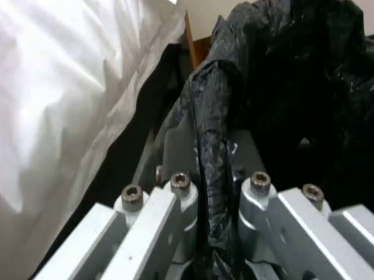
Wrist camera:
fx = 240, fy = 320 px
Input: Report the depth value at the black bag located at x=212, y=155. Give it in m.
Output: 0.111m
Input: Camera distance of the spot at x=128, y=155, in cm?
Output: 43.7cm
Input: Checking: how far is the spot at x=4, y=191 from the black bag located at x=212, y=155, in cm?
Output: 13.6cm
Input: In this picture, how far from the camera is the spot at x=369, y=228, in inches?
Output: 3.0in
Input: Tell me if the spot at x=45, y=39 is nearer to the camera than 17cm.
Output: no
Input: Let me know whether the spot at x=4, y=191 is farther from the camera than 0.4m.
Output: no
